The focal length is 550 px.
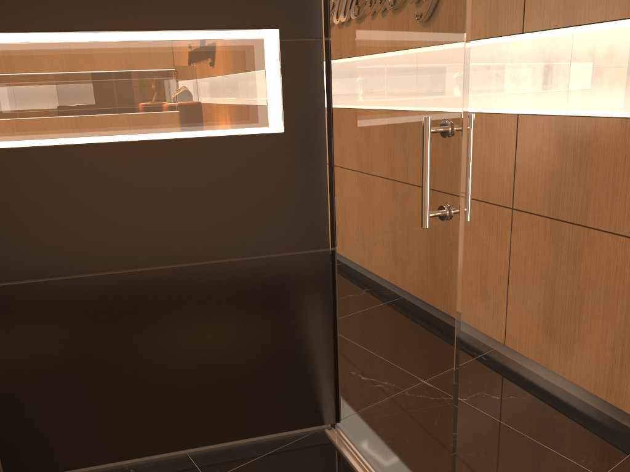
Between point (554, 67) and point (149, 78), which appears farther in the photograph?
point (554, 67)

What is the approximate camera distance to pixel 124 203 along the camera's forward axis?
84.7 inches

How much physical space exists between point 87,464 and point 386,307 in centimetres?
151

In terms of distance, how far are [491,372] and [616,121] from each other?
5.00 ft

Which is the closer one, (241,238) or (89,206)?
(89,206)

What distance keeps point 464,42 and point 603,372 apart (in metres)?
1.95

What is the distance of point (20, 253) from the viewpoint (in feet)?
6.91

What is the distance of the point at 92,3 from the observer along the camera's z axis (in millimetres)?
1956

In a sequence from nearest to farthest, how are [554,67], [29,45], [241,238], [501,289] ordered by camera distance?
[29,45]
[241,238]
[554,67]
[501,289]

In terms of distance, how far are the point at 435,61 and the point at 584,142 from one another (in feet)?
4.45

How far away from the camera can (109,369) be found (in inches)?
90.7

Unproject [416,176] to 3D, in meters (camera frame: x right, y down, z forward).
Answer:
(0.32, -0.19, 1.72)

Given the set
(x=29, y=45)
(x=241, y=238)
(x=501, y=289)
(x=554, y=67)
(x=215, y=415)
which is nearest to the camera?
(x=29, y=45)

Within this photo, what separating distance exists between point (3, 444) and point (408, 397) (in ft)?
5.55

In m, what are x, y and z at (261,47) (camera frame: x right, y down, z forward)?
(-0.21, -0.74, 2.14)

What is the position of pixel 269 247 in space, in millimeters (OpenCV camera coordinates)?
(-194, 51, 2341)

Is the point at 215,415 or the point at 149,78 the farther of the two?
the point at 215,415

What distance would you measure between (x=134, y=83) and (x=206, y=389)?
1.33m

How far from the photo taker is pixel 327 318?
249cm

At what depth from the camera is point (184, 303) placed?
2.31 meters

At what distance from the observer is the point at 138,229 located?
2.19 meters

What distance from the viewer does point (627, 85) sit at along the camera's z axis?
2321 mm

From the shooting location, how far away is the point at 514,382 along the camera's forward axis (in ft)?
9.95
